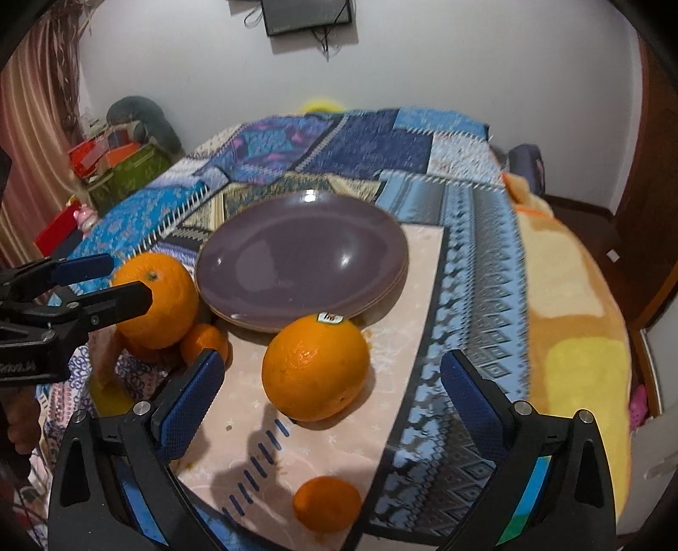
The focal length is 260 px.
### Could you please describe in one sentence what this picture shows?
A gripper's dark jaws reach over a bed with a patchwork cover, where a purple-grey plate and several orange fruits are laid out, with another gripper at the left.

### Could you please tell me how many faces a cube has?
A cube has six faces.

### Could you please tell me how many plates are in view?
Just one plate.

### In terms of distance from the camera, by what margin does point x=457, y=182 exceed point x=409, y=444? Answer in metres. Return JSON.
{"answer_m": 0.203}

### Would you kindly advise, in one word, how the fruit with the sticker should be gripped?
Gently.

